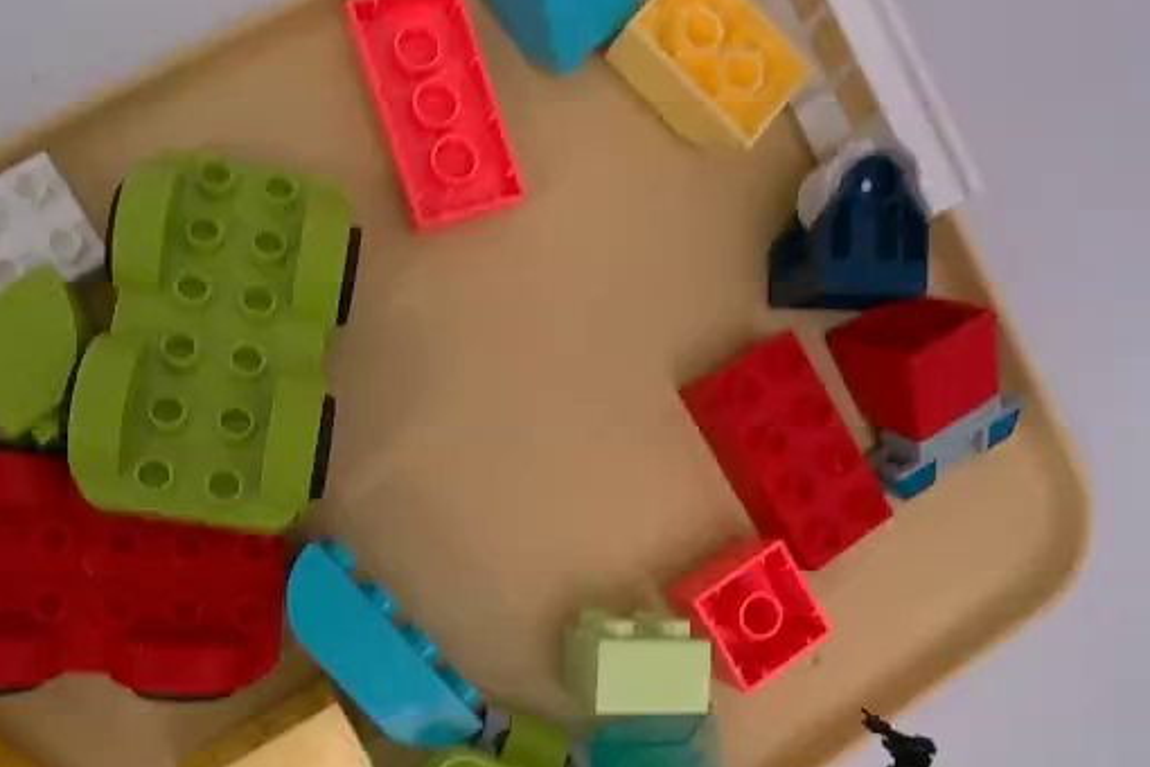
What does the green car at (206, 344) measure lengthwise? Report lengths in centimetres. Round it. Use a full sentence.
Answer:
Tip to tip, the green car at (206, 344) measures about 9 cm.
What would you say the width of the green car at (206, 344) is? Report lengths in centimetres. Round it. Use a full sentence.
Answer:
The width of the green car at (206, 344) is 5 cm.
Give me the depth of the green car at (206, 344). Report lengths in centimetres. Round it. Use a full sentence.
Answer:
The distance from the camera to the green car at (206, 344) is 21 cm.
